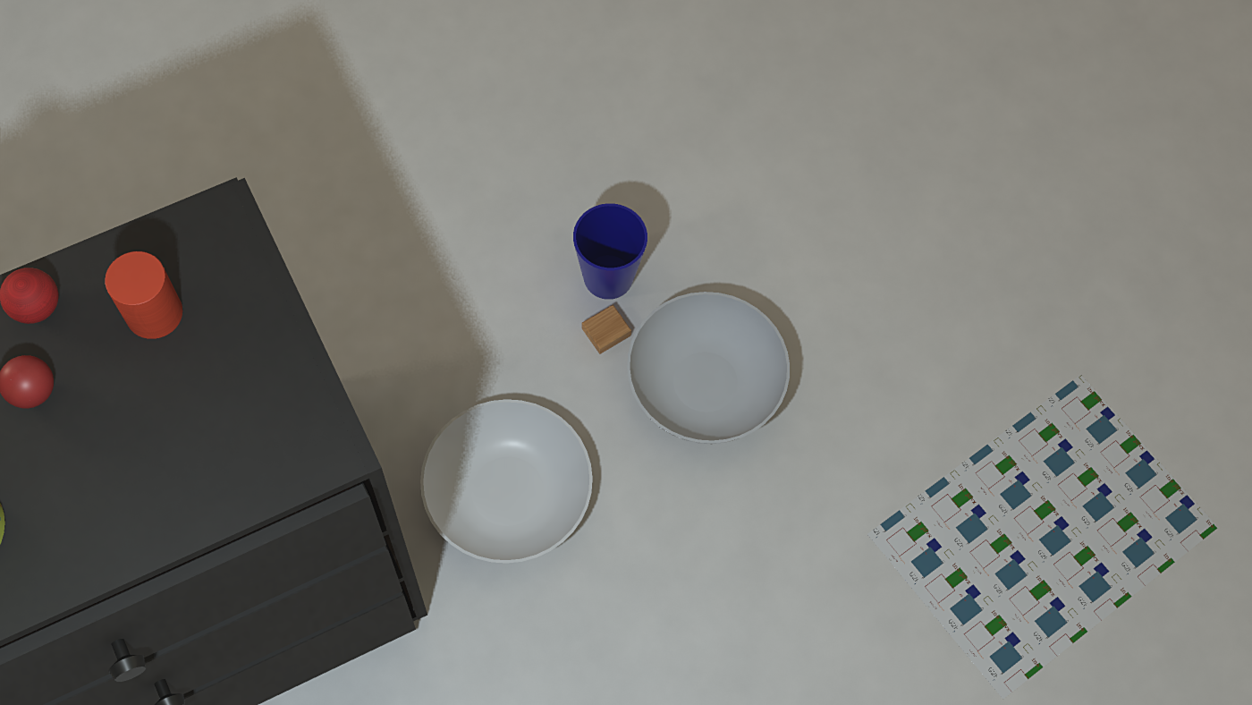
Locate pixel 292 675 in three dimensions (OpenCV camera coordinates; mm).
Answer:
(-316, 305, 1660)

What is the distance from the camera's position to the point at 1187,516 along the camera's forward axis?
5.932ft

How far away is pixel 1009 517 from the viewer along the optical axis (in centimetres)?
180.2

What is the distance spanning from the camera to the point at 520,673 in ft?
5.67

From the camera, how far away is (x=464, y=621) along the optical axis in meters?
1.75

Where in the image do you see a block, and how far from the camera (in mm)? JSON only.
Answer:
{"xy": [606, 329], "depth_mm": 1849}

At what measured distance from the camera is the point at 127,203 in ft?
6.26

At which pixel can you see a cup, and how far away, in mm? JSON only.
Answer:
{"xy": [609, 247], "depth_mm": 1884}

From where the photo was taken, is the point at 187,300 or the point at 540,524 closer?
the point at 187,300

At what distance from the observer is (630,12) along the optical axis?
6.628ft

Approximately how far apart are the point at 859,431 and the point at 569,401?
30.6cm

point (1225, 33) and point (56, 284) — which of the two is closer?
point (56, 284)

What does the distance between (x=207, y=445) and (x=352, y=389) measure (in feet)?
1.68

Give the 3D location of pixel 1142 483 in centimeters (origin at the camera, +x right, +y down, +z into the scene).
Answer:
(53.6, 13.6, 182.0)

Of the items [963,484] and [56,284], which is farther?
[963,484]

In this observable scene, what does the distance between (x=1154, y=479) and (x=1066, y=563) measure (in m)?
0.14

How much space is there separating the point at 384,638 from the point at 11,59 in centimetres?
80.8

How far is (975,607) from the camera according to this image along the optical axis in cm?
176.5

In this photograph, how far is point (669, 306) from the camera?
6.018 feet
